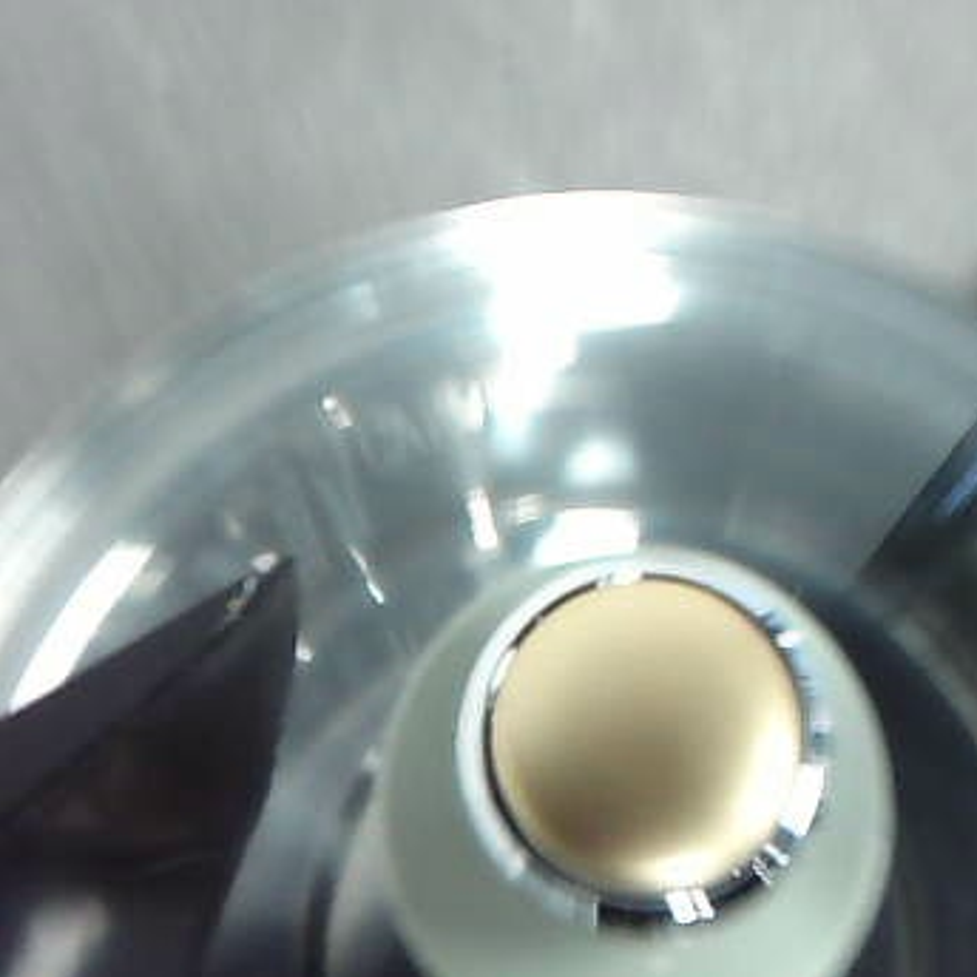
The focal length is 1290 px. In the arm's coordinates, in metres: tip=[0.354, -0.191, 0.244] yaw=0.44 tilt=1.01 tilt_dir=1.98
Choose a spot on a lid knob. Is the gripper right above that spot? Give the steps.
Lid knob: at (648, 739)
Going straight down, the gripper lands at: (643, 713)
Error right in the image ≈ 0.001 m
Error up in the image ≈ -0.003 m
Image right, in the arm's axes = (cos(yaw), sin(yaw)) = (cos(0.44), sin(0.44)) = (0.905, 0.426)
Image up, in the arm's axes = (-sin(yaw), cos(yaw)) = (-0.426, 0.905)
Move = error right × image right + error up × image up = 0.001 × (0.905, 0.426) + (-0.003) × (-0.426, 0.905) = (0.002, -0.002) m
New position = tip + move = (0.354, -0.191) + (0.002, -0.002) = (0.356, -0.193) m
Length of the move = √(0.002² + (-0.002)²) = 0.003 m
Lined up (within 0.02 m)? 0.003 < 0.02, so yes
